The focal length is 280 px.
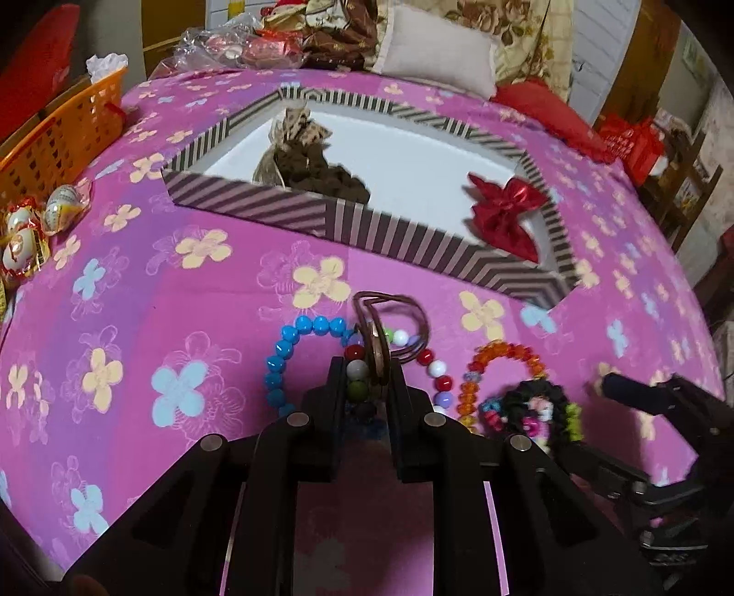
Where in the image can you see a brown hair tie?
[403,311]

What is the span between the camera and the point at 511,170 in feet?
1.011

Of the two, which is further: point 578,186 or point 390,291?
point 578,186

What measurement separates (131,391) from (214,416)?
5.8cm

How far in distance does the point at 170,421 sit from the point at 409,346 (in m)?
0.139

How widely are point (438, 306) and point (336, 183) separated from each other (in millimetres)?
112

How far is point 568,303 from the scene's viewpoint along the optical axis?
0.199 metres

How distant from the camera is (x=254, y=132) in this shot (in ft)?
0.881

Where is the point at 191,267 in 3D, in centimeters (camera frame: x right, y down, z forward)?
(-11.7, -2.2, 16.6)

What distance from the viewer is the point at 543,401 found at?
132 mm

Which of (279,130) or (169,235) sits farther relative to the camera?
(279,130)

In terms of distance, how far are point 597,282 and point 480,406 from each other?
21.9cm

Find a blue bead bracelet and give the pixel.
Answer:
(284, 348)

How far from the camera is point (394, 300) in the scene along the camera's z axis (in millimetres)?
170

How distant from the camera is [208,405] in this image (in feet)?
0.403

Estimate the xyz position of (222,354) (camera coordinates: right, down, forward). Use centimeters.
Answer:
(-7.7, 2.9, 13.9)

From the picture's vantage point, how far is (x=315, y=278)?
175 millimetres

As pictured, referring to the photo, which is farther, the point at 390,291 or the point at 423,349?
the point at 390,291

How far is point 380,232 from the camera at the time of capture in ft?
0.565
